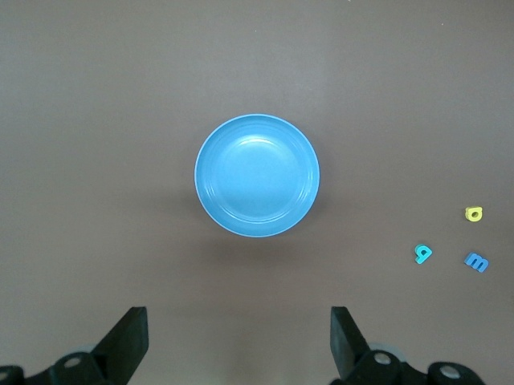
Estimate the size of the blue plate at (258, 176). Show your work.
Actual size ~ 19.9 cm
Edges: (194, 175), (320, 175)
Apparent size = 320 - 194 = 126 px
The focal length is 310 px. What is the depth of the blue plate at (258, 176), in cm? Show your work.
Depth = focal length * actual size / apparent size = 310 * 19.9 / 126 = 49.0 cm
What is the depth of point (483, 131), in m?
0.504
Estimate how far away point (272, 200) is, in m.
0.520
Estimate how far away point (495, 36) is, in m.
0.478
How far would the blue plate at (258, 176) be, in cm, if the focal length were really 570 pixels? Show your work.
Depth = focal length * actual size / apparent size = 570 * 19.9 / 126 = 90.0 cm
